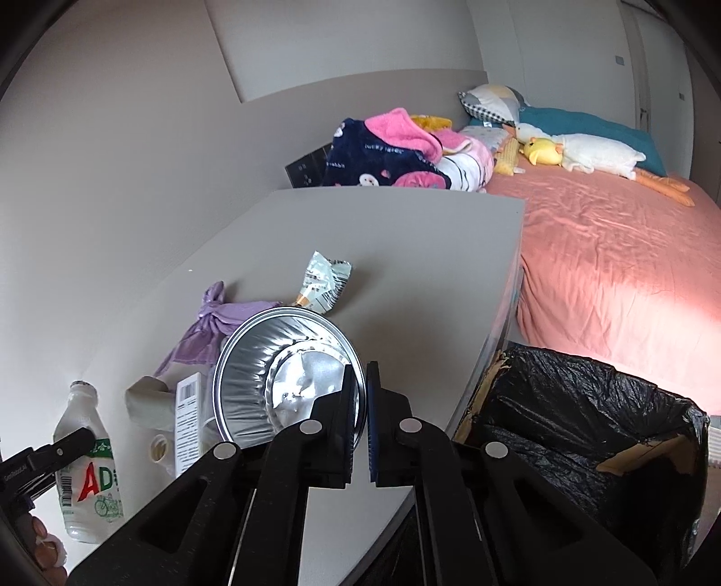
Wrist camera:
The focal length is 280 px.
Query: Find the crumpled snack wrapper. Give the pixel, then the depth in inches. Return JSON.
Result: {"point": [326, 281], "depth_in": 8.5}
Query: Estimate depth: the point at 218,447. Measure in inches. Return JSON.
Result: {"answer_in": 2.5}
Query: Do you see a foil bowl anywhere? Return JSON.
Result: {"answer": true}
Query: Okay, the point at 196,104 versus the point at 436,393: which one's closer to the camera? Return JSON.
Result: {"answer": "point at 436,393"}
